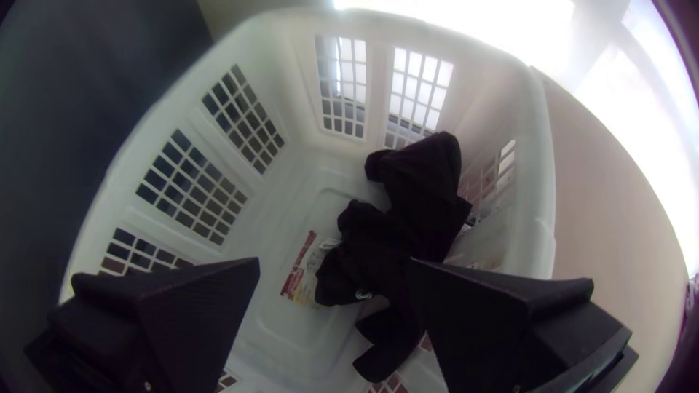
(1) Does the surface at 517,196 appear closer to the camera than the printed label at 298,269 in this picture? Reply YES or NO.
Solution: YES
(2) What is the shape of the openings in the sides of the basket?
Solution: The openings are roughly rectangular and arranged in grids.
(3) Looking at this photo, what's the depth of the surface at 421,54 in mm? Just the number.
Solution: 258
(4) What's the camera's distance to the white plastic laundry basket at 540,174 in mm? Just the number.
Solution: 144
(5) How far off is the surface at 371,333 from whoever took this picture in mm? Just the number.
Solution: 324
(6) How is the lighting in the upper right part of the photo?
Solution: The upper right is very bright and overexposed.
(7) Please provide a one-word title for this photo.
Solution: Laundry
